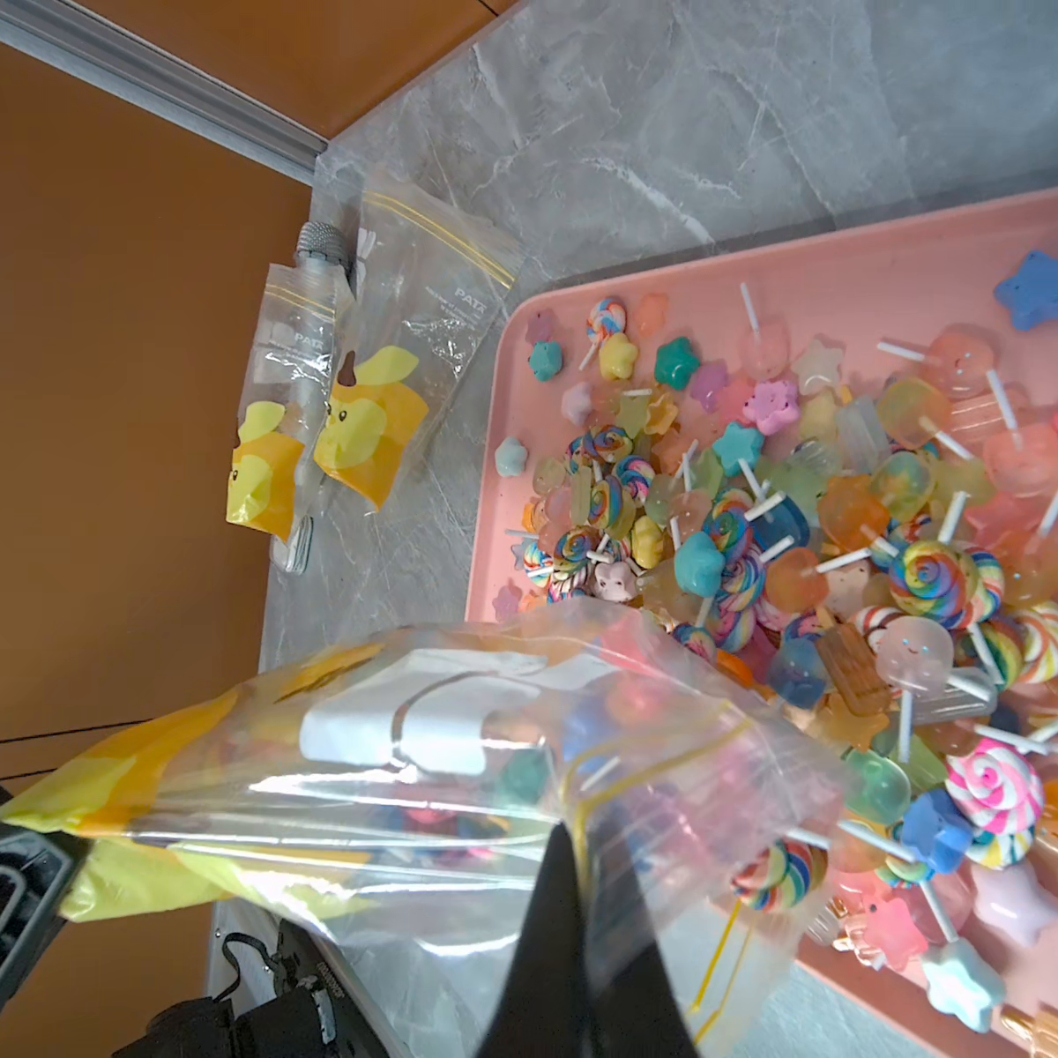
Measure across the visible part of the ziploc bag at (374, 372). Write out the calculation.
Physical size ≈ 19.5 cm
Edges: (328, 474), (451, 206)
Size in the image = √((451 − 328)² + (474 − 206)²) = 295 px
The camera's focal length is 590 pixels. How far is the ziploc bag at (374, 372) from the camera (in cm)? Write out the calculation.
Depth = focal length × physical size / size in the image = 590 × 19.5 / 295 = 39.0 cm
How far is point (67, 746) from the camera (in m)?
0.60
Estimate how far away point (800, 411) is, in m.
0.25
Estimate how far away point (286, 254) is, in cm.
69.2
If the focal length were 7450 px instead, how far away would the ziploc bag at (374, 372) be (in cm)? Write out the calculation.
Depth = focal length × physical size / size in the image = 7450 × 19.5 / 295 = 492.5 cm
